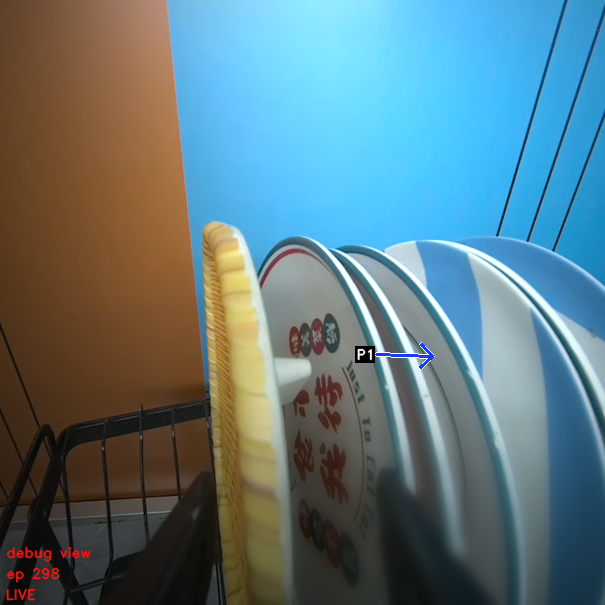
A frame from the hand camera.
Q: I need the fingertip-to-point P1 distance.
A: About 2.4 inches
